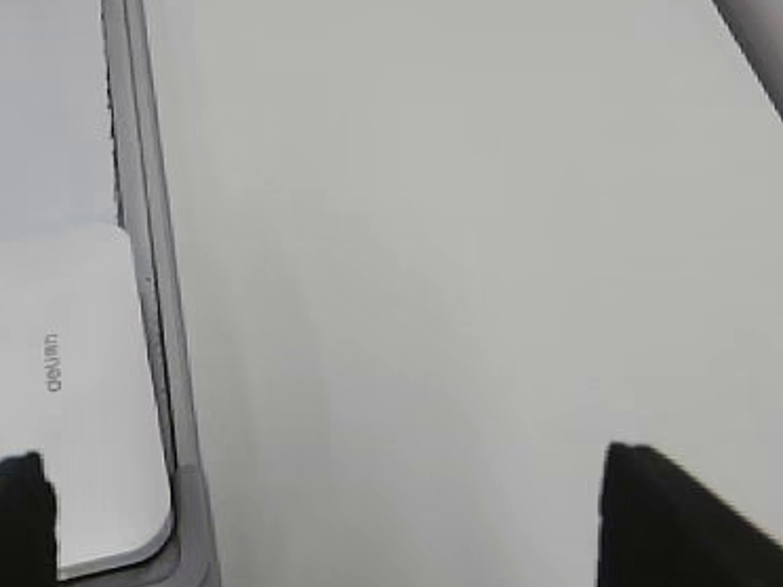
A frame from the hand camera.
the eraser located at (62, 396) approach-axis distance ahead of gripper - 21.5 cm
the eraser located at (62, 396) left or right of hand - Left
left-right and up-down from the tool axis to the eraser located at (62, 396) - Left: 8.7 cm / down: 10.4 cm
